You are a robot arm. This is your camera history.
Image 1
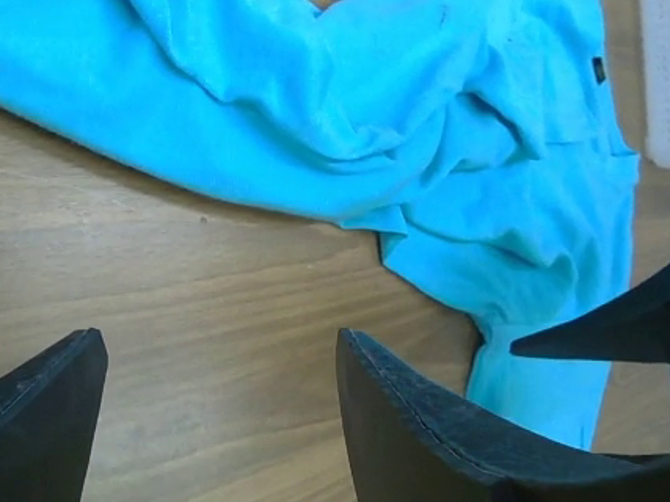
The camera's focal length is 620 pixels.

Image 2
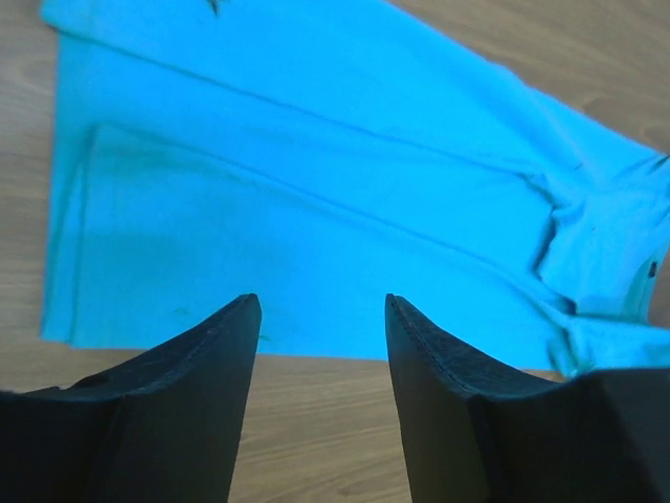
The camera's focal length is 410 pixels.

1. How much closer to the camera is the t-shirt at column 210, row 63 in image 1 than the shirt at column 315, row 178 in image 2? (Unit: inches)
1.8in.
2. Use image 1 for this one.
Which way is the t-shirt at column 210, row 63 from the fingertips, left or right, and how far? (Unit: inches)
0.2in to the left.
